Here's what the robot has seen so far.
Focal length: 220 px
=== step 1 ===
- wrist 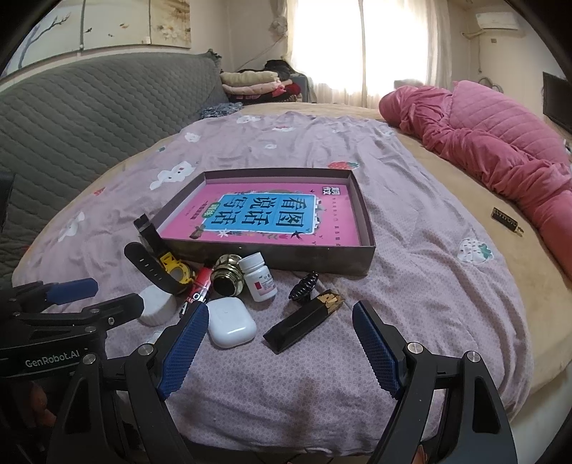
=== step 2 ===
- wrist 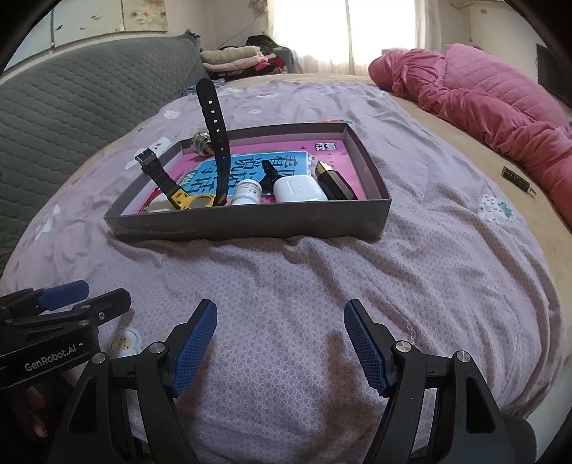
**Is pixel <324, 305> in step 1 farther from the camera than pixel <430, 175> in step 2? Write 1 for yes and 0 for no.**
0

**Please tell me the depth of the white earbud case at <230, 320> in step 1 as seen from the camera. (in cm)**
about 18.9 centimeters

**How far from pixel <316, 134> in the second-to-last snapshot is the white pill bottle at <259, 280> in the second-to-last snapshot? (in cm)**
about 62.4 centimeters

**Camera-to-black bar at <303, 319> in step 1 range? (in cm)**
about 18.8 centimeters

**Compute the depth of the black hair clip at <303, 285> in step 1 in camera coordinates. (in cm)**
about 21.4 centimeters

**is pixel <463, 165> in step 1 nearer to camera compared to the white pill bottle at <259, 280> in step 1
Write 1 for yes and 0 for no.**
0

